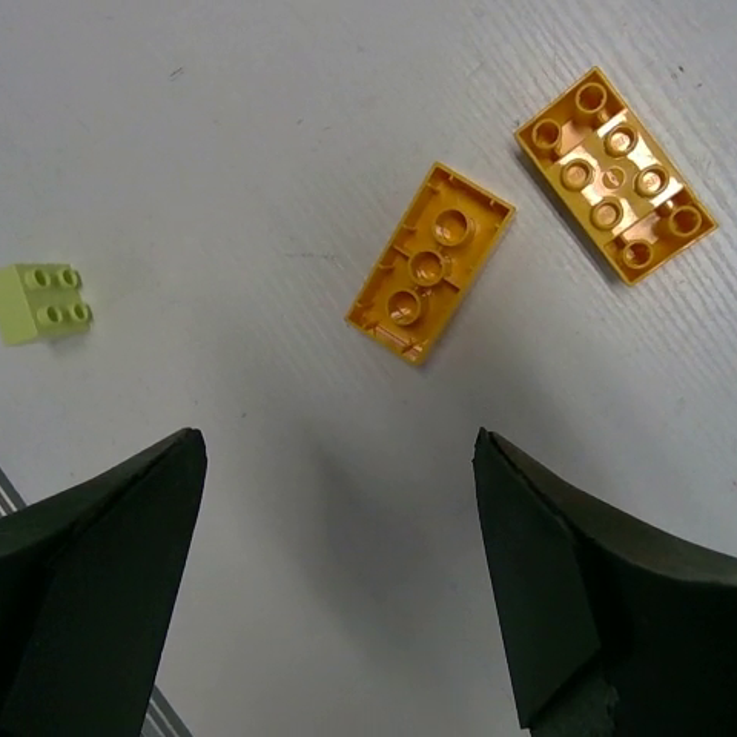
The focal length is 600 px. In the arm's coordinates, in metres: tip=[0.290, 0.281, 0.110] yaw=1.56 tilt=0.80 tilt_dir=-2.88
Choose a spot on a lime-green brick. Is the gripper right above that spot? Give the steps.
Lime-green brick: at (37, 300)
Spot straight below the gripper: (411, 390)
Offset right in the picture: about -0.155 m
Offset up in the picture: about 0.034 m
Picture right, in the arm's axes = (cos(yaw), sin(yaw)) = (cos(1.56), sin(1.56)) = (0.011, 1.000)
Picture up, in the arm's axes = (-sin(yaw), cos(yaw)) = (-1.000, 0.011)
Move = offset right * picture right + offset up * picture up = -0.155 * (0.011, 1.000) + 0.034 * (-1.000, 0.011) = (-0.036, -0.155) m
Target = tip + move = (0.290, 0.281) + (-0.036, -0.155) = (0.254, 0.126) m
Length of the move = sqrt((-0.036)^2 + (-0.155)^2) = 0.159 m
Lined up (within 0.02 m)? 0.159 >= 0.02, so no
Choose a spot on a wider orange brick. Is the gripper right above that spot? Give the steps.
Wider orange brick: at (616, 174)
Spot straight below the gripper: (411, 390)
Offset right in the picture: about 0.068 m
Offset up in the picture: about 0.076 m
Picture right, in the arm's axes = (cos(yaw), sin(yaw)) = (cos(1.56), sin(1.56)) = (0.011, 1.000)
Picture up, in the arm's axes = (-sin(yaw), cos(yaw)) = (-1.000, 0.011)
Move = offset right * picture right + offset up * picture up = 0.068 * (0.011, 1.000) + 0.076 * (-1.000, 0.011) = (-0.075, 0.069) m
Target = tip + move = (0.290, 0.281) + (-0.075, 0.069) = (0.215, 0.350) m
Length of the move = sqrt((-0.075)^2 + 0.069^2) = 0.102 m
Lined up (within 0.02 m)? 0.102 >= 0.02, so no
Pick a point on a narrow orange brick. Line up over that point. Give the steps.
Narrow orange brick: at (429, 261)
Spot straight below the gripper: (411, 390)
Offset right in the picture: about 0.008 m
Offset up in the picture: about 0.049 m
Picture right, in the arm's axes = (cos(yaw), sin(yaw)) = (cos(1.56), sin(1.56)) = (0.011, 1.000)
Picture up, in the arm's axes = (-sin(yaw), cos(yaw)) = (-1.000, 0.011)
Move = offset right * picture right + offset up * picture up = 0.008 * (0.011, 1.000) + 0.049 * (-1.000, 0.011) = (-0.049, 0.009) m
Target = tip + move = (0.290, 0.281) + (-0.049, 0.009) = (0.241, 0.290) m
Length of the move = sqrt((-0.049)^2 + 0.009^2) = 0.050 m
Already lined up (within 0.02 m)? 0.050 >= 0.02, so no
